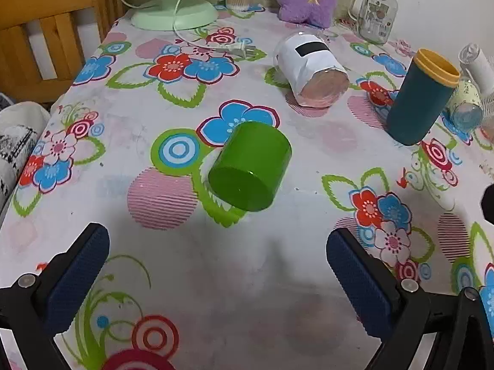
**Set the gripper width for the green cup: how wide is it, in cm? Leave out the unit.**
4.8

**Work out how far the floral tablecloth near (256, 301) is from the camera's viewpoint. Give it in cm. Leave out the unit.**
15.2

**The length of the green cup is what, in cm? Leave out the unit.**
6.7

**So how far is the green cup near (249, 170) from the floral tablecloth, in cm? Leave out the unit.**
8.8

